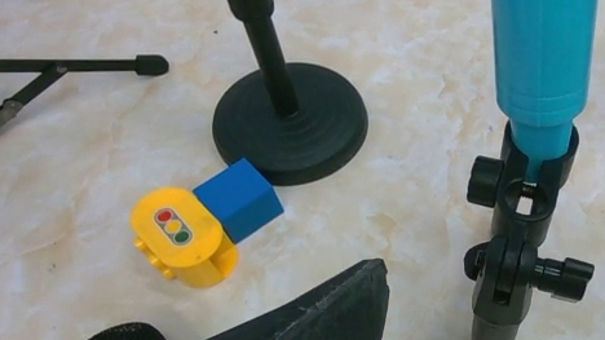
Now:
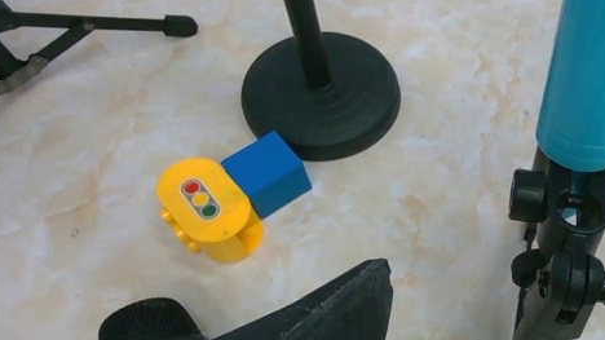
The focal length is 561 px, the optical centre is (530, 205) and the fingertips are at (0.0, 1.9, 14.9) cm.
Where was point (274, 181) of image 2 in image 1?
[245, 205]
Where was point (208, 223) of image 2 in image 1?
[181, 248]
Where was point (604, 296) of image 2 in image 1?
[536, 280]
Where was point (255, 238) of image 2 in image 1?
[229, 262]
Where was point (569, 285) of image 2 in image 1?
[501, 265]
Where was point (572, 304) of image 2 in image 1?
[504, 284]
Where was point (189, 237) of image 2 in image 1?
[163, 263]
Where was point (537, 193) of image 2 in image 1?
[491, 179]
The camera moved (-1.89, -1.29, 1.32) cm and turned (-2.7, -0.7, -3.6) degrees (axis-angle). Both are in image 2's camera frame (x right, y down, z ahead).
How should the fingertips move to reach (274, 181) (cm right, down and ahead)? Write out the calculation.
Match in image 1: (245, 205)
Lens distortion: small
With the camera's turn undone = (245, 205) rotated by (2.7, 0.7, 3.6) degrees = (254, 161)
Disparity in x = 254 - 274 = -20 px
Pixels from centre = 254 - 530 = -276 px
Depth = (focal length · move right - pixels from centre · move ahead) / disparity = (561 · (-1.89) - (-276) · 1.32) / (-20) = (-1060.29 - (-364.32)) / (-20) = -695.97 / (-20) = 34.8 cm
Right of the camera = (x - centre x) · depth / focal length = (274 - 530) · 34.8 / 561 = -15.9 cm
Down from the camera = (y - centre y) · depth / focal length = (181 - 205) · 34.8 / 561 = -1.5 cm
From the fingertips = (right, down, depth) - fingertips = (-15.9, -1.5, 34.8) - (0.0, 1.9, 14.9) = (-15.9, -3.4, 19.9) cm
If I closed now, would that point be between the fingertips? no
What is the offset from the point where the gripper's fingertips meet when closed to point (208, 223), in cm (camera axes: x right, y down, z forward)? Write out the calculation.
Match in image 1: (181, 248)
Lens distortion: small
With the camera's turn undone = (181, 248) rotated by (2.7, 0.7, 3.6) degrees = (190, 200)
Disparity in y = 200 - 223 = -23 px
Pixels from centre = 200 - 205 = -5 px
Depth = (focal length · move down - pixels from centre · move ahead) / disparity = (561 · (-1.29) - (-5) · 1.32) / (-23) = (-723.69 - (-6.6)) / (-23) = -717.09 / (-23) = 31.2 cm
Right of the camera ≈ -18.1 cm
Down from the camera ≈ 1.0 cm
From the fingertips = (right, down, depth) - fingertips = (-18.1, 1.0, 31.2) - (0.0, 1.9, 14.9) = (-18.1, -0.9, 16.3) cm
If I closed now, would that point be between the fingertips? no
